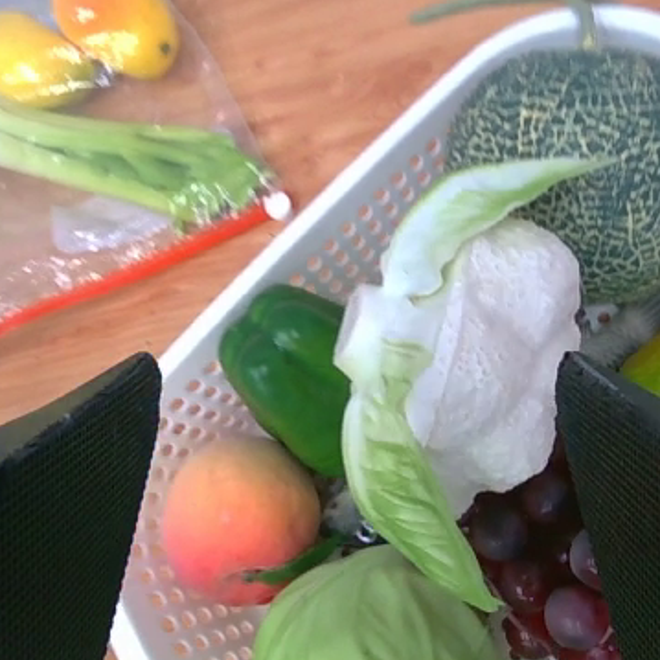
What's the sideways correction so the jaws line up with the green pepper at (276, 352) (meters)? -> 0.036 meters left
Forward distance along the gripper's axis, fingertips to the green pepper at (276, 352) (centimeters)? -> 8.7 centimeters
